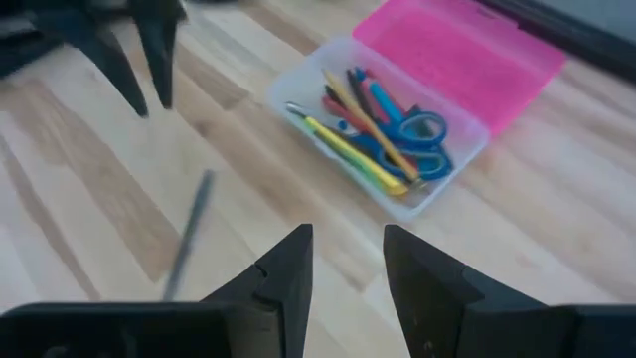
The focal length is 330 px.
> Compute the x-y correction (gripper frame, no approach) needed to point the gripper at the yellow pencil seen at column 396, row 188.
Right: 6.6 cm / down: 6.4 cm.
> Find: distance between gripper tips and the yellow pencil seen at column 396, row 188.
~22.3 cm.
